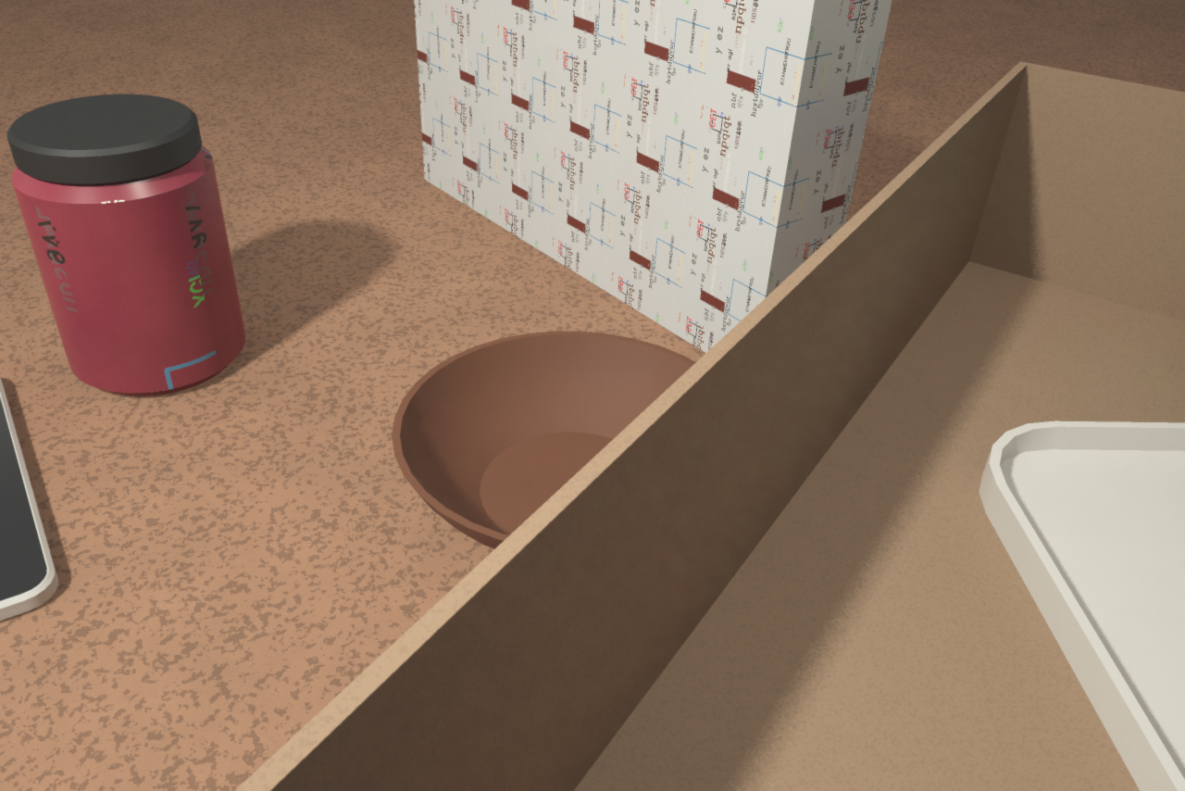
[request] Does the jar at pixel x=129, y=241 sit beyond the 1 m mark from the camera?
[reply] No.
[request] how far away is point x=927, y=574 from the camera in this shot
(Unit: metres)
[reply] About 0.363 m.
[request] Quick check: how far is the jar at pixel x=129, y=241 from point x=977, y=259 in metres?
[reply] About 0.461 m.
